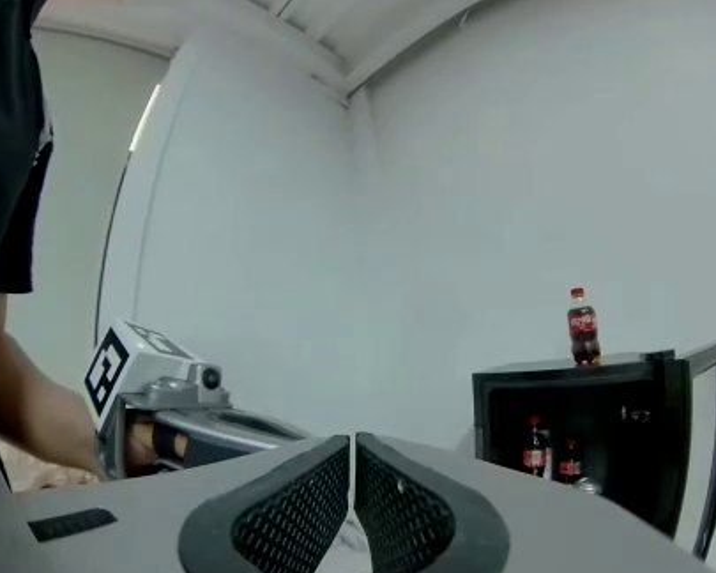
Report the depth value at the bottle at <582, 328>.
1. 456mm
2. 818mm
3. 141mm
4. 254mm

1. 456mm

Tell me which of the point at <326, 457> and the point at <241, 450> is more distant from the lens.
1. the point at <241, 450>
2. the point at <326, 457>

1. the point at <241, 450>

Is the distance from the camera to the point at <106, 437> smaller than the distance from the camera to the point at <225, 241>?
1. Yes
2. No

1. Yes

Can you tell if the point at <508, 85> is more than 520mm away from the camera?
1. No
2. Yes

2. Yes

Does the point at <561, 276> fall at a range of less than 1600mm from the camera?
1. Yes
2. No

1. Yes

